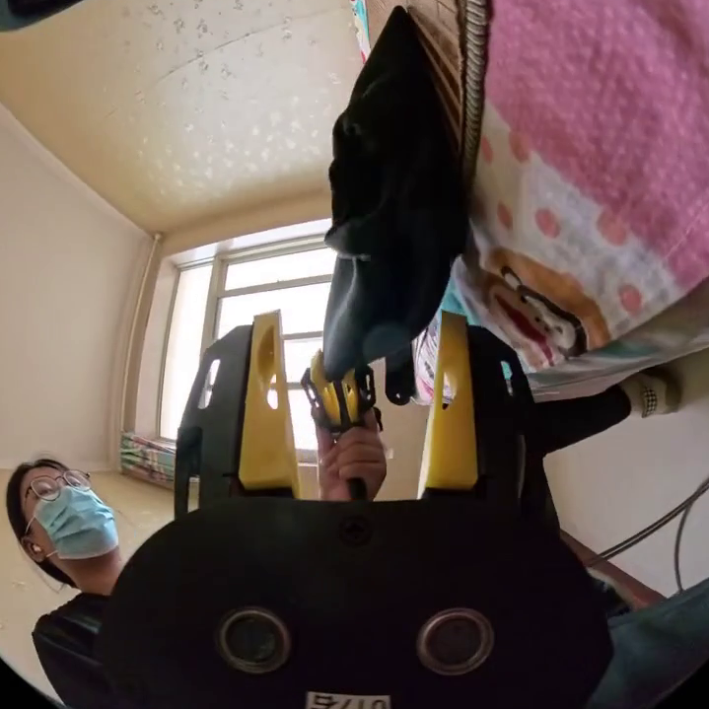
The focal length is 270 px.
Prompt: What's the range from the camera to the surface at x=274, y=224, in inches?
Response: 77.7 inches

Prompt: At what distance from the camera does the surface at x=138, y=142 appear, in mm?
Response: 1180 millimetres

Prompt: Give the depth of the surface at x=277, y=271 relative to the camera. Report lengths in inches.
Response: 84.7 inches

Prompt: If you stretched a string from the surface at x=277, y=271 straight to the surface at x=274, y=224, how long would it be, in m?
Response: 0.390 metres

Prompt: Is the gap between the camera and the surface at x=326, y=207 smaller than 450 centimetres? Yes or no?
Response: yes

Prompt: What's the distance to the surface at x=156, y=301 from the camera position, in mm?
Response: 2143 millimetres

